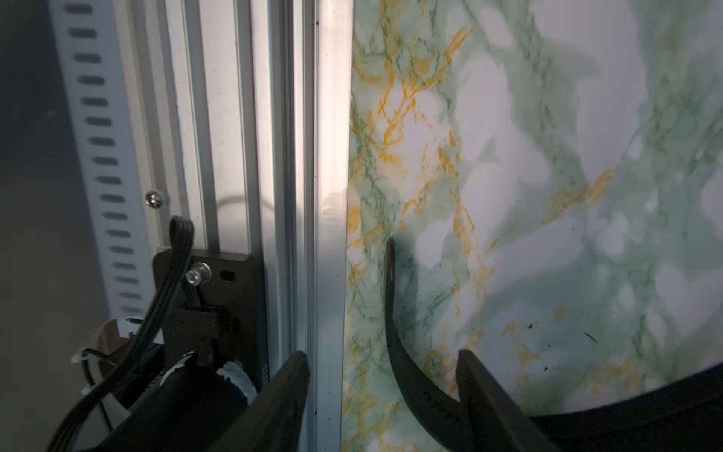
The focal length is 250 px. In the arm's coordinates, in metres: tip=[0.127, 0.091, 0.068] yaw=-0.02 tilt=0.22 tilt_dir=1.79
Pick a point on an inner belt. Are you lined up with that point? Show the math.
Inner belt: at (389, 313)
Going straight down, the gripper lands at: (380, 287)
Error right in the picture: about 0.005 m
Error up in the picture: about -0.013 m
Picture right, in the arm's axes = (cos(yaw), sin(yaw)) = (cos(-0.02), sin(-0.02)) = (1.000, -0.020)
Picture up, in the arm's axes = (-sin(yaw), cos(yaw)) = (0.020, 1.000)
Move = error right * picture right + error up * picture up = 0.005 * (1.000, -0.020) + (-0.013) * (0.020, 1.000) = (0.005, -0.013) m
Target = tip + move = (0.127, 0.091) + (0.005, -0.013) = (0.132, 0.078) m
Distance to move = sqrt(0.005^2 + (-0.013)^2) = 0.014 m
Lined up (within 0.02 m)? 0.014 < 0.02, so yes
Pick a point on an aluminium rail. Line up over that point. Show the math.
Aluminium rail: at (274, 156)
Going straight down, the gripper lands at: (380, 287)
Error right in the picture: about -0.060 m
Error up in the picture: about 0.071 m
Picture right, in the arm's axes = (cos(yaw), sin(yaw)) = (cos(-0.02), sin(-0.02)) = (1.000, -0.020)
Picture up, in the arm's axes = (-sin(yaw), cos(yaw)) = (0.020, 1.000)
Move = error right * picture right + error up * picture up = -0.060 * (1.000, -0.020) + 0.071 * (0.020, 1.000) = (-0.059, 0.072) m
Target = tip + move = (0.127, 0.091) + (-0.059, 0.072) = (0.068, 0.163) m
Distance to move = sqrt((-0.059)^2 + 0.072^2) = 0.093 m
Lined up to begin with (within 0.02 m)? 0.093 >= 0.02, so no
